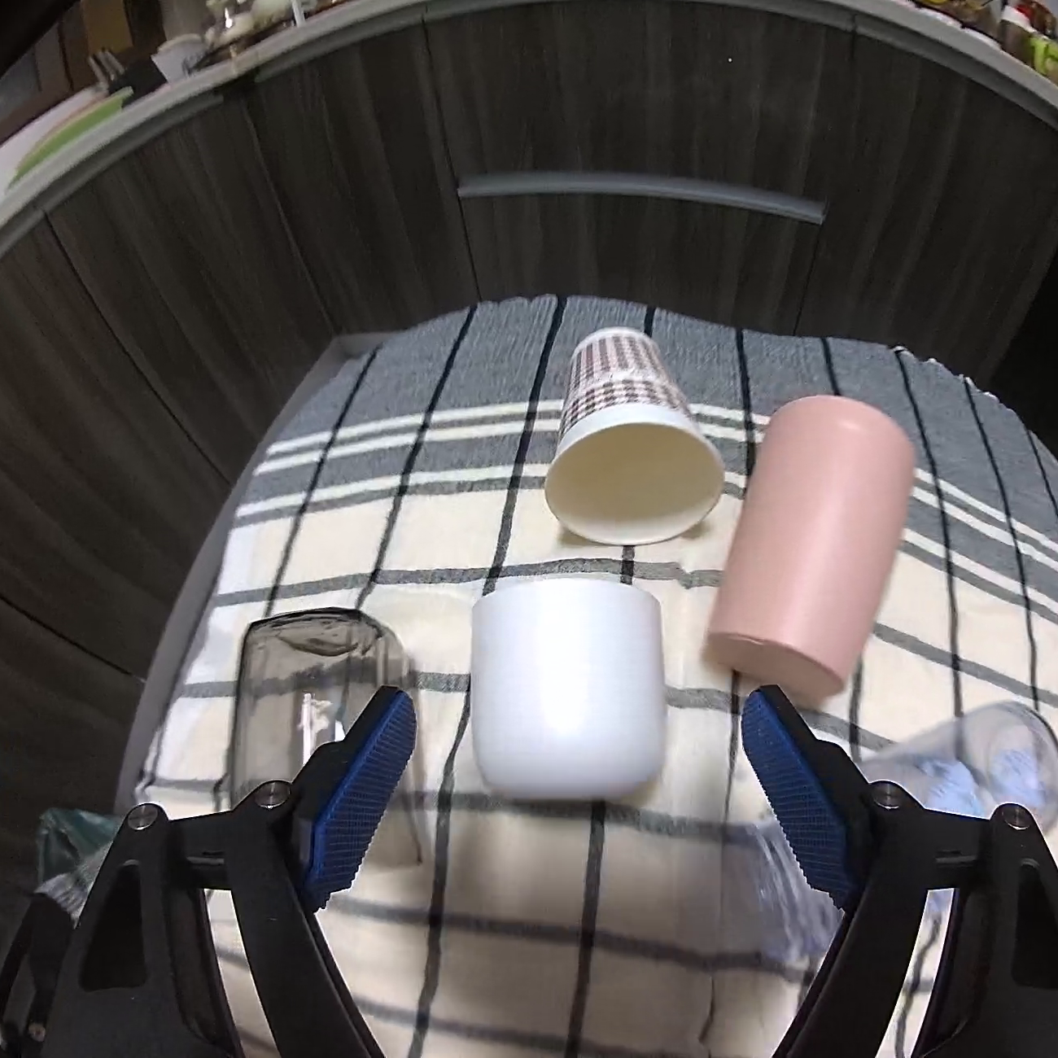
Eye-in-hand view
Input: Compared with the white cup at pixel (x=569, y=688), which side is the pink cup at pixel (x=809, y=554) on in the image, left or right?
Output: right
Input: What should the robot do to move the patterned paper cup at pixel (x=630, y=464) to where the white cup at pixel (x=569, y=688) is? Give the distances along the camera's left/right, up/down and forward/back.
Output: left by 0.9 in, down by 2.9 in, back by 2.0 in
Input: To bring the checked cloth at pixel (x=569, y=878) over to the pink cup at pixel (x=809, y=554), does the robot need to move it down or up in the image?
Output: up
